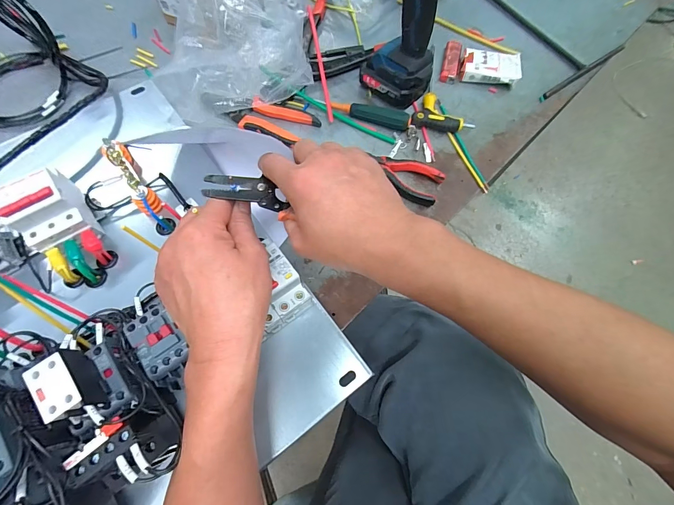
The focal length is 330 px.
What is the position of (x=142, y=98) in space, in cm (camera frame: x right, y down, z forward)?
(-27.2, -21.5, 46.0)

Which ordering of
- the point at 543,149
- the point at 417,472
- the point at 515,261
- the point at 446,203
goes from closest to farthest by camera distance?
the point at 417,472 → the point at 446,203 → the point at 515,261 → the point at 543,149

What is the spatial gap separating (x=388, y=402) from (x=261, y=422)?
0.432 ft

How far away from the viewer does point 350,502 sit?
1.194 feet

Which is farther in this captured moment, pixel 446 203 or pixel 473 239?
pixel 473 239

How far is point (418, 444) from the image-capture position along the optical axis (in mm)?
332

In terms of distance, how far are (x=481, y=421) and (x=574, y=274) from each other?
1017 mm

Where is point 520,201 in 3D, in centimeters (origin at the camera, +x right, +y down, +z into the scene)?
(66.1, -18.2, 118.4)

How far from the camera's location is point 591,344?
20.8 cm

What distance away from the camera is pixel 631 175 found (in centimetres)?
120.5

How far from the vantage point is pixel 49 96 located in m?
0.45

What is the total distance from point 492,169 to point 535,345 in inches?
12.24

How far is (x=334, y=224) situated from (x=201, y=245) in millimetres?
98

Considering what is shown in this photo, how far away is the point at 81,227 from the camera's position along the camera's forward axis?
0.35 meters

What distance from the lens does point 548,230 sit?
115.0cm

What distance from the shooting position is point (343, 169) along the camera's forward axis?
251 mm

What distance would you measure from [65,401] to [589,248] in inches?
55.00

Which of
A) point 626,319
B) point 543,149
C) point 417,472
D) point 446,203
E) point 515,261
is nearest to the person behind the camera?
point 626,319

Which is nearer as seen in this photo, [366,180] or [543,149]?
[366,180]

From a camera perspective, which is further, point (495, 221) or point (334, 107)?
point (495, 221)

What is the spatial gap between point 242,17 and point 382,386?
473 millimetres

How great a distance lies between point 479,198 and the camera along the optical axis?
45.58 inches

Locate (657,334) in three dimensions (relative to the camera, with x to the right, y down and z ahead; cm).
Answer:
(20.4, 5.3, 20.9)
